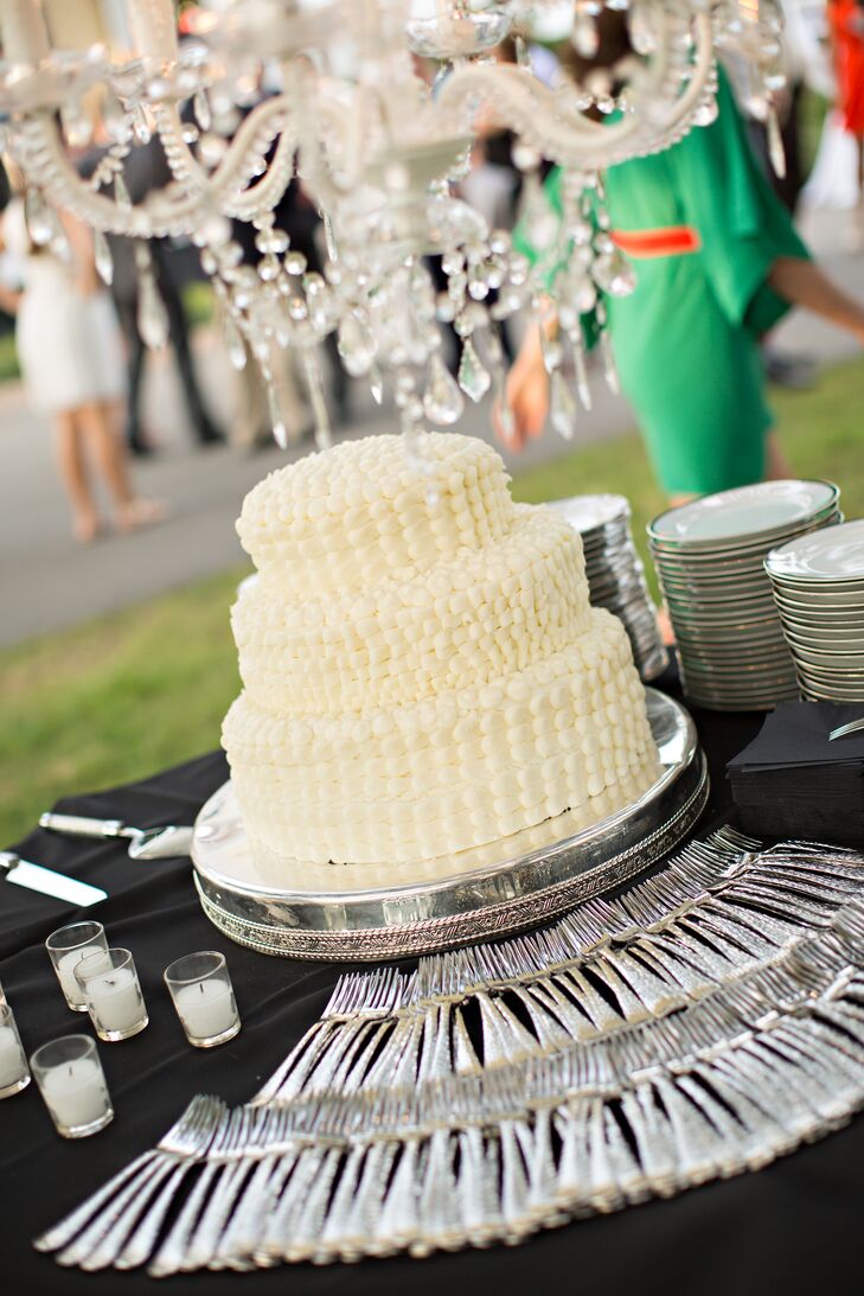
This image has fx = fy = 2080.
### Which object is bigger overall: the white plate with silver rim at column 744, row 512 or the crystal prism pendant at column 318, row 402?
The white plate with silver rim.

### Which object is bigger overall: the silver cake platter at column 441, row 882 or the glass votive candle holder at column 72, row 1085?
The silver cake platter.

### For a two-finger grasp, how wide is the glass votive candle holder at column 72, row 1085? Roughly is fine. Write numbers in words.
Five centimetres.

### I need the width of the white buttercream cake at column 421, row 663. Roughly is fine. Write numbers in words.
Thirty-six centimetres.

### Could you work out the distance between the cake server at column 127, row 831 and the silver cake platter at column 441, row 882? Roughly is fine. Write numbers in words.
Forty-eight centimetres.

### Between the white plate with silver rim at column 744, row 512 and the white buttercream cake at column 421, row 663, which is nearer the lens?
The white buttercream cake.

